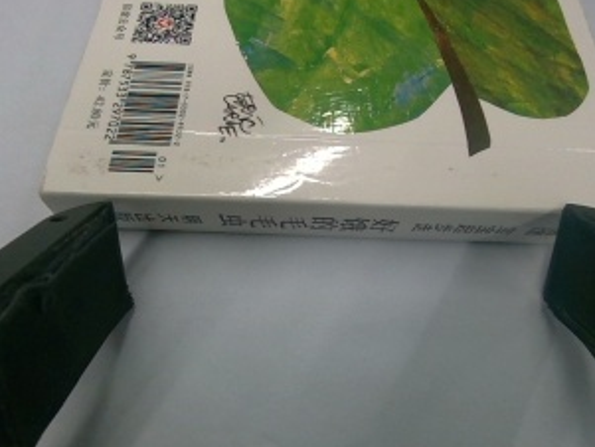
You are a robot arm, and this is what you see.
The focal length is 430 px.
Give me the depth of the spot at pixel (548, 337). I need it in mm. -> 95
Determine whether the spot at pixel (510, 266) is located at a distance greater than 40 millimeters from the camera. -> yes
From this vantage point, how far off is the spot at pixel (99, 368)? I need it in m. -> 0.091
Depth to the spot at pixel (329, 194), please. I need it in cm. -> 9.1
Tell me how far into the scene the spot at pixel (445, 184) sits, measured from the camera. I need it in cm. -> 9.3
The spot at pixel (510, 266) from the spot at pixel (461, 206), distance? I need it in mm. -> 23
